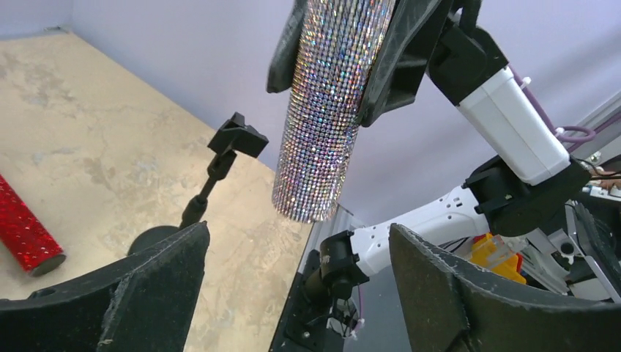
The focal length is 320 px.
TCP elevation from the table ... 14.2 inches
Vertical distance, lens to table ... 18.1 inches
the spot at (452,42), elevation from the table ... 18.1 inches
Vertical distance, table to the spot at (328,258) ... 4.6 inches
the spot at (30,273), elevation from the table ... 0.7 inches
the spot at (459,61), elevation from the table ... 17.8 inches
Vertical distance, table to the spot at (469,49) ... 18.2 inches
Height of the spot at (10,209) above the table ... 1.4 inches
